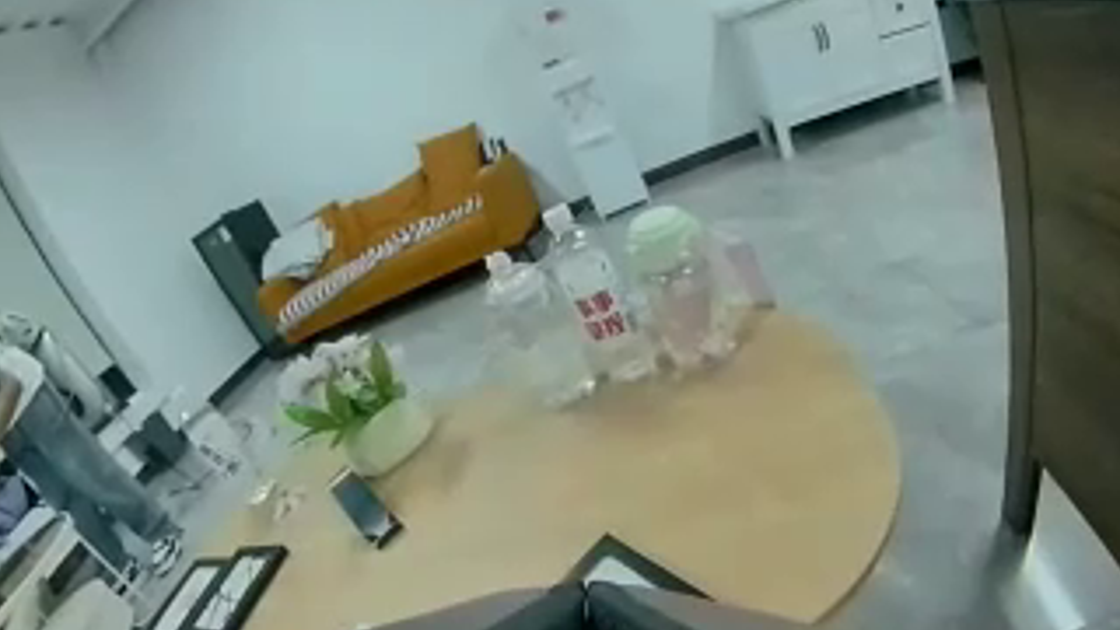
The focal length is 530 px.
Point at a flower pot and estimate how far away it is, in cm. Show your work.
Location: (397, 432)
Edge pixels: (353, 468), (426, 408)
Apparent size = √((426 − 353)² + (468 − 408)²) = 94 px
Physical size ≈ 13.2 cm
Distance = focal length × physical size ÷ apparent size = 530 × 13.2 ÷ 94 = 74.4 cm
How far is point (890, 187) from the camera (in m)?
1.799
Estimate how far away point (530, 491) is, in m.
0.547
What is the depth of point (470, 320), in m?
2.472
